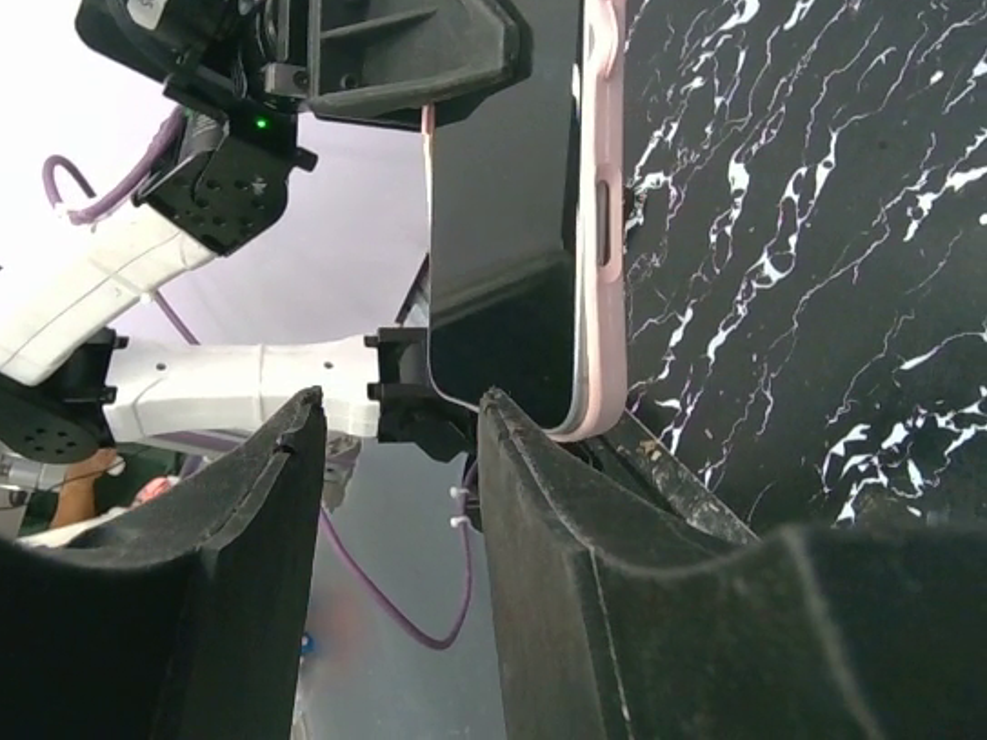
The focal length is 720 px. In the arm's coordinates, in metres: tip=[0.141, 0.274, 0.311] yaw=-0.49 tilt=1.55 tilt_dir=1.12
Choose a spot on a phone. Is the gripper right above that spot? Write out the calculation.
Phone: pixel (526, 166)
Spot straight below the gripper: right of the image
Offset right in the image ≈ 0.022 m (as if seen from straight overhead; perspective puts the point's pixel left of the landing spot)
Offset up in the image ≈ 0.066 m
Image right, in the arm's axes = (cos(yaw), sin(yaw)) = (cos(-0.49), sin(-0.49)) = (0.882, -0.471)
Image up, in the arm's axes = (-sin(yaw), cos(yaw)) = (0.471, 0.882)
Move = offset right × image right + offset up × image up = 0.022 × (0.882, -0.471) + 0.066 × (0.471, 0.882) = (0.050, 0.048) m
Target = tip + move = (0.141, 0.274) + (0.050, 0.048) = (0.191, 0.322) m
Length of the move = √(0.050² + 0.048²) = 0.069 m
Lined up (within 0.02 m)? 0.069 ≥ 0.02, so no
